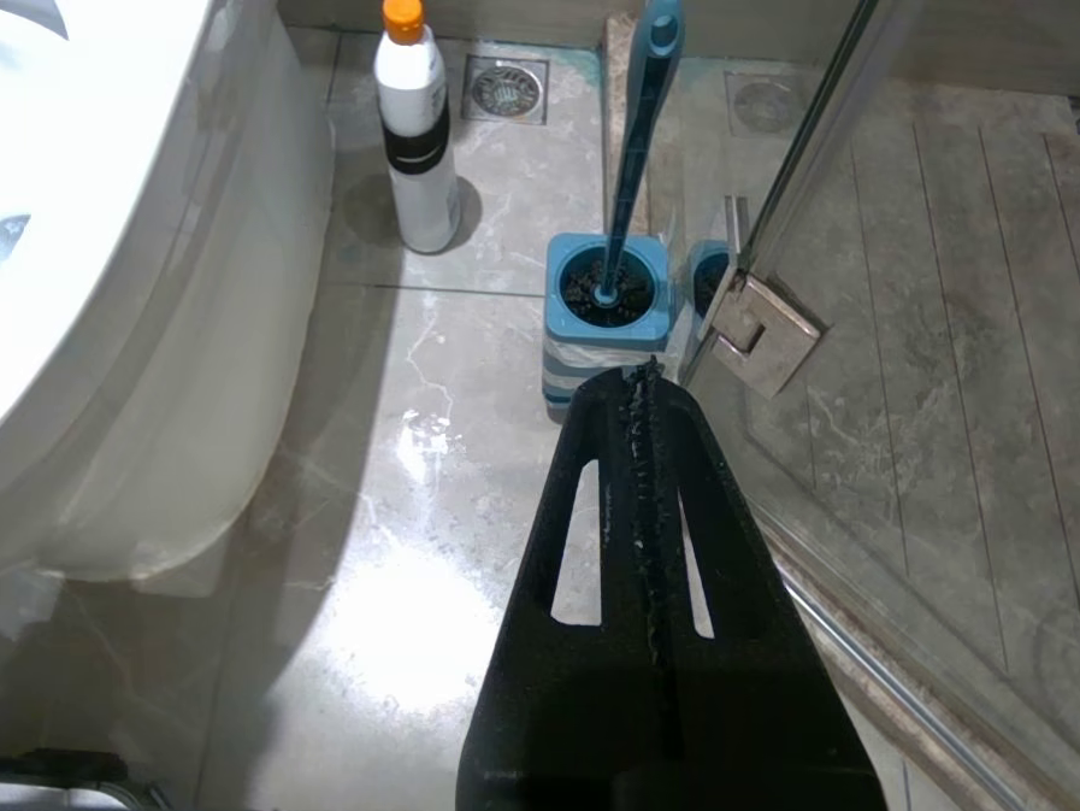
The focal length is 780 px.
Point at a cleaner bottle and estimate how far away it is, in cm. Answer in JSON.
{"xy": [417, 133], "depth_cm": 67.6}
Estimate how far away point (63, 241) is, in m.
0.356
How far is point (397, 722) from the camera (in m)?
0.660
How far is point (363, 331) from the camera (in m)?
0.794
